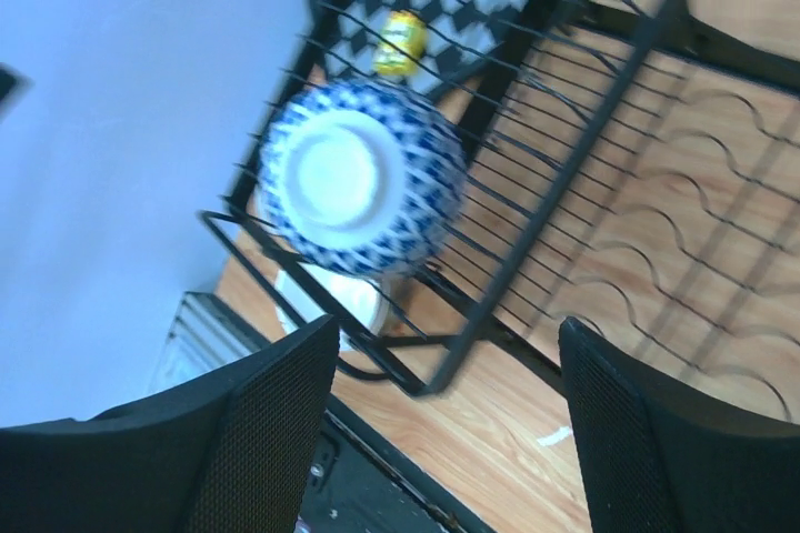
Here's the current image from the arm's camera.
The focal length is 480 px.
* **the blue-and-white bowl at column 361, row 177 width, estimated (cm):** 10.5
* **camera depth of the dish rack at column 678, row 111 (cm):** 41.1
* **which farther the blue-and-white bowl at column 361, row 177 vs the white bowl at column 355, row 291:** white bowl
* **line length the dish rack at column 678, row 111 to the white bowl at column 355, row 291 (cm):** 34.2
